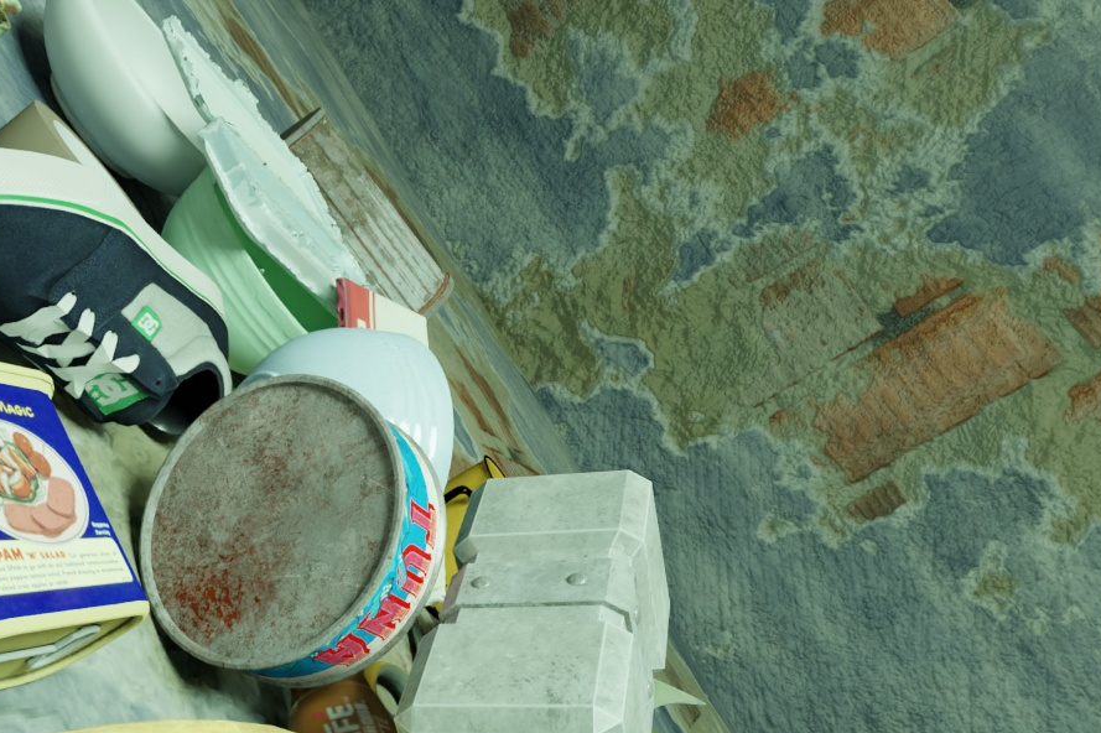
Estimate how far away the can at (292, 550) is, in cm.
49.4
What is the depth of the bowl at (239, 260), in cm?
74.2
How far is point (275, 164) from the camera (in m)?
0.74
